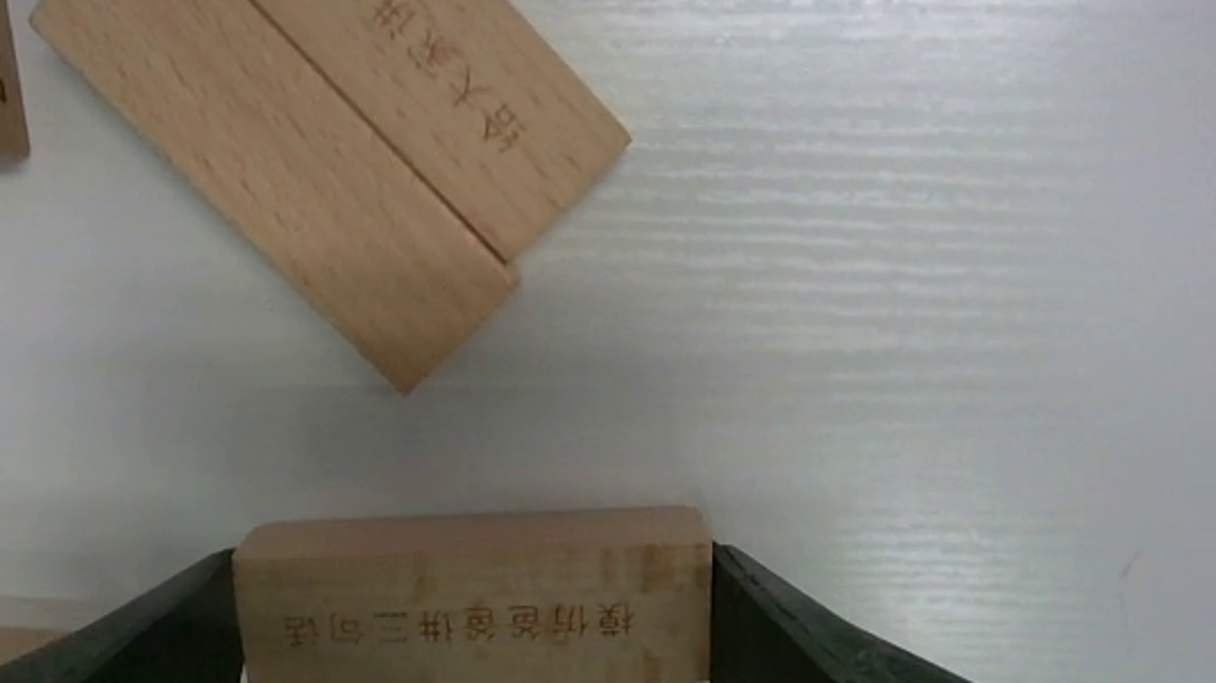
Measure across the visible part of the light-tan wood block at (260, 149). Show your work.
Actual size ~ 2.4 cm
Edge pixels: (210, 200), (326, 85)
Size in pixels = sqrt((326 - 210)**2 + (200 - 85)**2) = 163 px
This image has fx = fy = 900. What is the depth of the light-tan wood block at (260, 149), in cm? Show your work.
Depth = focal length * actual size / size in pixels = 900 * 2.4 / 163 = 13.3 cm
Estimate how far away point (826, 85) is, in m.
0.131
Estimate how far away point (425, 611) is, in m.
0.141
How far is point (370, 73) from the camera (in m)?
0.123
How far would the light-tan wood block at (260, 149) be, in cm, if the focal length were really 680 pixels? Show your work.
Depth = focal length * actual size / size in pixels = 680 * 2.4 / 163 = 10.0 cm
